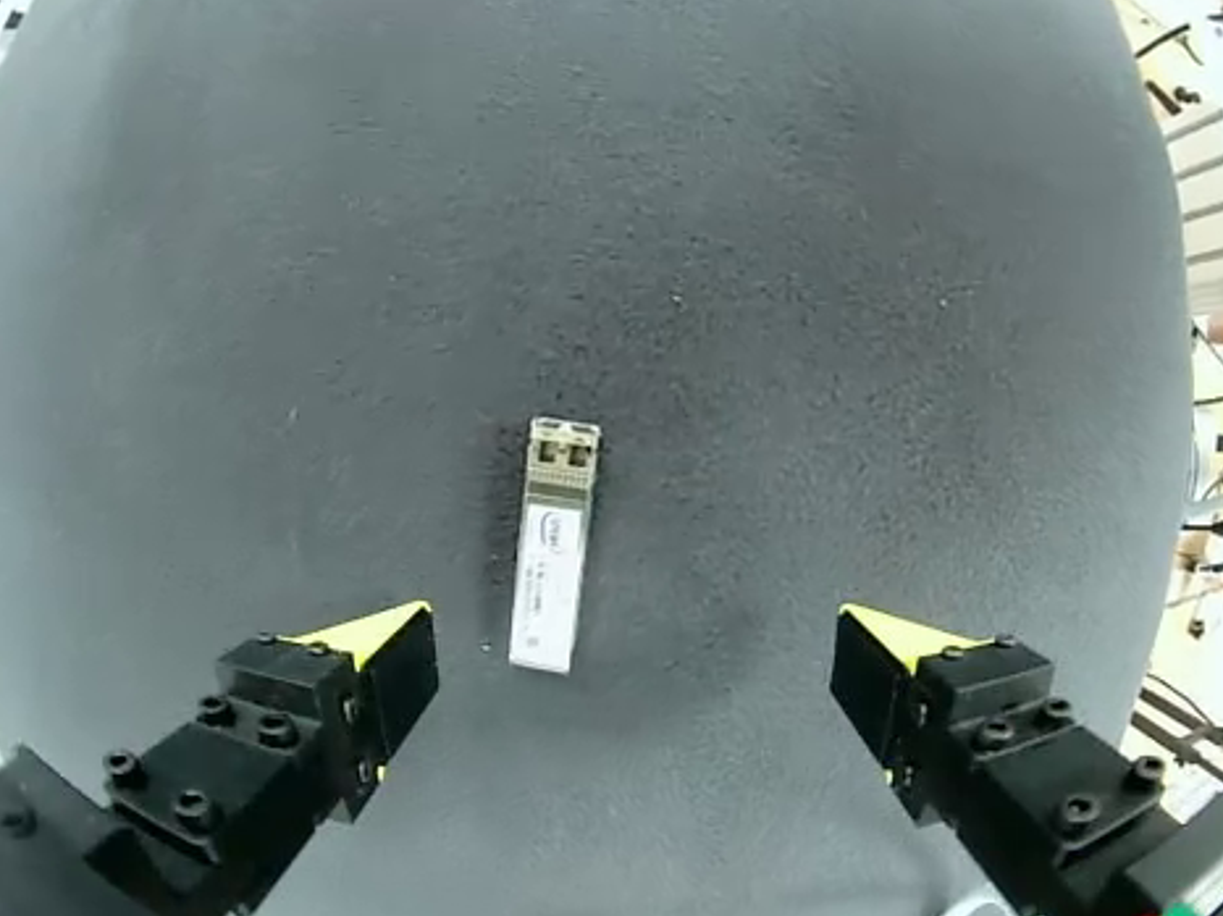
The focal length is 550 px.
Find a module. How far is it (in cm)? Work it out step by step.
Position in the image: (555, 581)
Endpoints: (517, 542), (585, 548)
Apparent span = sqrt((585 - 517)^2 + (548 - 542)^2) = 68 px
True span ≈ 1.4 cm
Distance from the camera = focal length * true span / apparent span = 550 * 1.4 / 68 = 11.3 cm
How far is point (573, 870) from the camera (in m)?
0.12
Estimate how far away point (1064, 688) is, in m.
0.12
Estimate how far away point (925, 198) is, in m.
0.12
